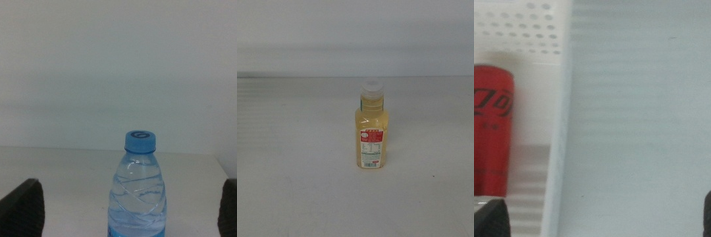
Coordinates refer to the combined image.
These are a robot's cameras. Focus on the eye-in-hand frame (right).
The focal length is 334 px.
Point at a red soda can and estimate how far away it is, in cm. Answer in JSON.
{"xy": [481, 133], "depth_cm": 33.3}
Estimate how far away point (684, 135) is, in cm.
40.6
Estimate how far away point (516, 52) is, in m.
0.403
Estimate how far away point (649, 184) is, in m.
0.390
